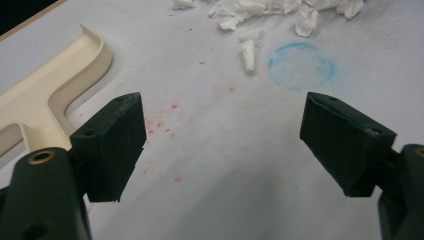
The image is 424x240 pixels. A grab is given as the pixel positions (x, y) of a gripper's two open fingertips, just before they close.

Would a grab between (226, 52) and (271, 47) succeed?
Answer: Yes

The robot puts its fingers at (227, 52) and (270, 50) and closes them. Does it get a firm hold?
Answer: Yes

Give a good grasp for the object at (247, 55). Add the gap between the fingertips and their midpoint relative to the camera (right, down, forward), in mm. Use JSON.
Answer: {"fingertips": [[229, 54], [268, 52]], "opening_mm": 32, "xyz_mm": [29, -54, 177]}

